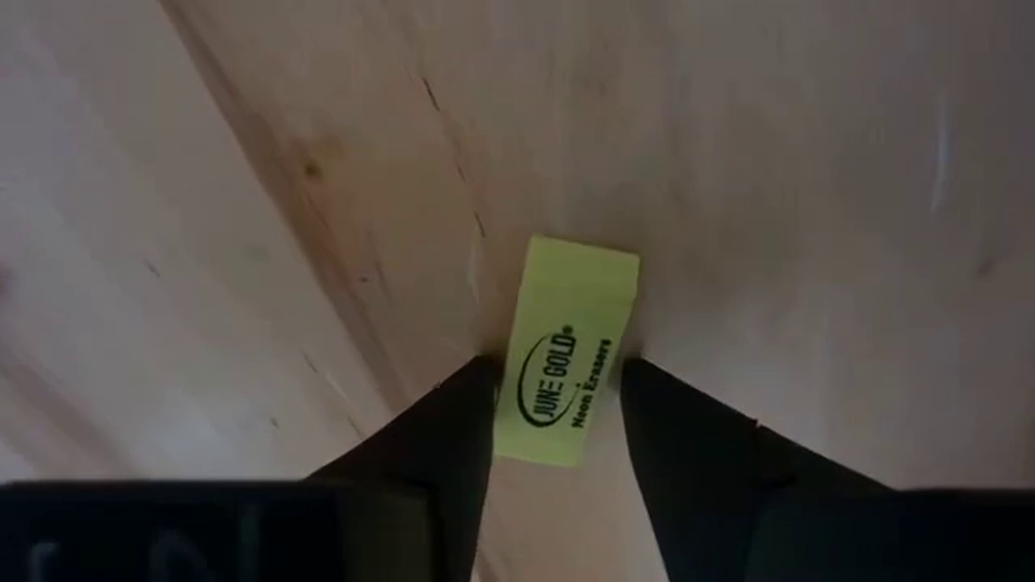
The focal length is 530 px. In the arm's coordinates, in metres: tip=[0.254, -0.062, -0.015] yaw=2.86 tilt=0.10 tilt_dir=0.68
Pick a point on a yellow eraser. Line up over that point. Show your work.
Yellow eraser: at (570, 350)
Going straight down, the gripper lands at: (569, 387)
Gap right in the picture ≈ 0.000 m
Gap up in the picture ≈ 0.011 m
Picture right, in the arm's axes = (cos(yaw), sin(yaw)) = (cos(2.86), sin(2.86)) = (-0.961, 0.278)
Picture up, in the arm's axes = (-sin(yaw), cos(yaw)) = (-0.278, -0.961)
Move = gap right · picture right + gap up · picture up = 0.000 · (-0.961, 0.278) + 0.011 · (-0.278, -0.961) = (-0.003, -0.011) m
Target = tip + move = (0.254, -0.062) + (-0.003, -0.011) = (0.251, -0.073) m
Length of the move = √((-0.003)² + (-0.011)²) = 0.011 m
Lined up already (within 0.02 m)? 0.011 < 0.02, so yes
